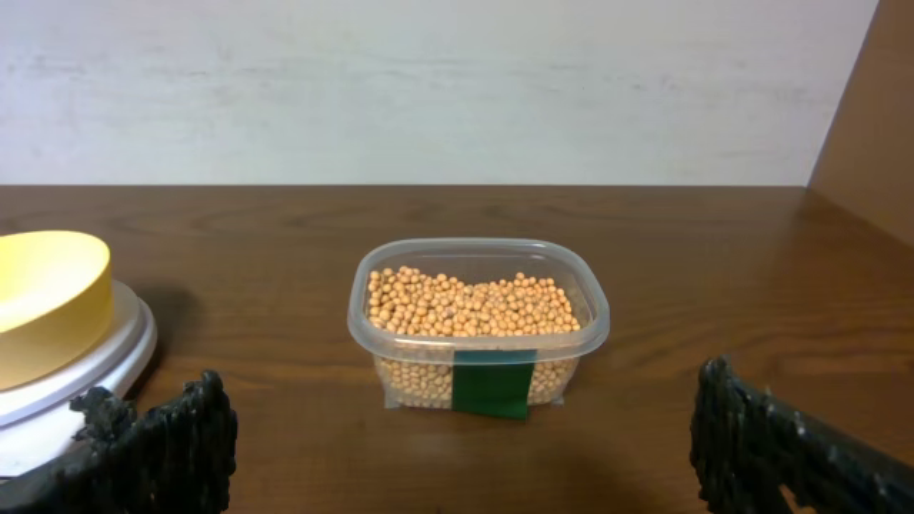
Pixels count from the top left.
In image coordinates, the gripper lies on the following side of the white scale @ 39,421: right.
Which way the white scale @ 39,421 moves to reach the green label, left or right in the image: right.
